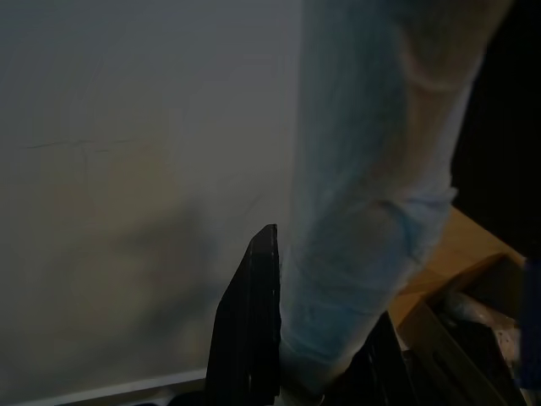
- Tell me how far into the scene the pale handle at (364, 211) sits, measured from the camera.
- 5.4 cm.
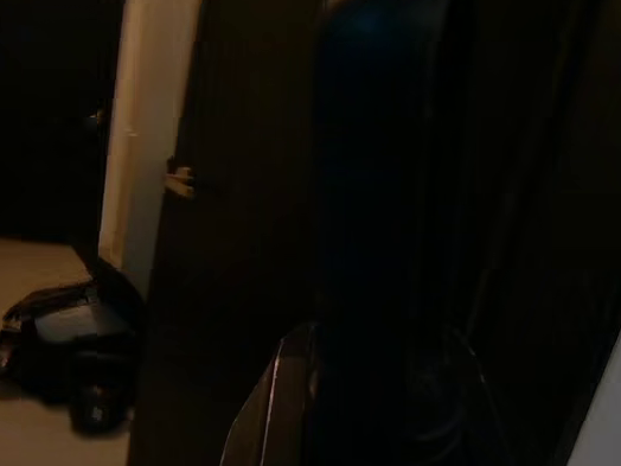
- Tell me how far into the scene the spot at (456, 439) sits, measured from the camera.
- 6.7 cm.
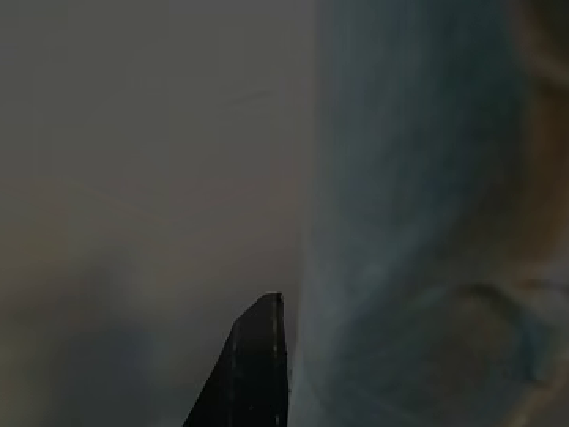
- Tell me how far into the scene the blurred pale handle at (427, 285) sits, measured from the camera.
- 5.5 cm.
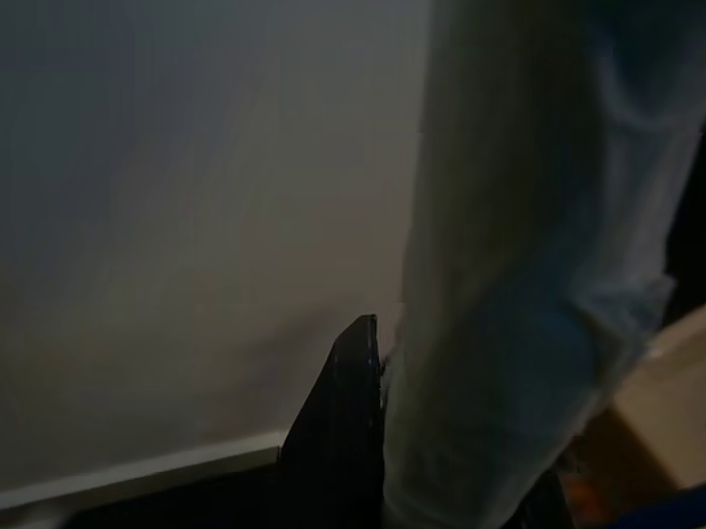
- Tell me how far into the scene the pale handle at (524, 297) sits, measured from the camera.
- 5.5 cm.
